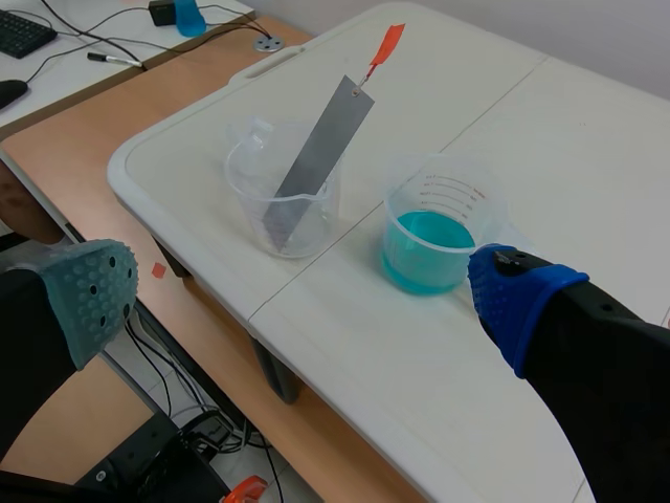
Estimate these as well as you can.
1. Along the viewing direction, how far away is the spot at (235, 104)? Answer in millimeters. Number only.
502
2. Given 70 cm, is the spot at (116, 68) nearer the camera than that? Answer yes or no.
No
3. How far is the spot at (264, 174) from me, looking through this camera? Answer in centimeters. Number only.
36.8
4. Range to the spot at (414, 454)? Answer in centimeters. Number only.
28.4
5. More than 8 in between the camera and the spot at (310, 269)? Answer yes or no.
Yes
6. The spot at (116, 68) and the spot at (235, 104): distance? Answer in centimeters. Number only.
59.6
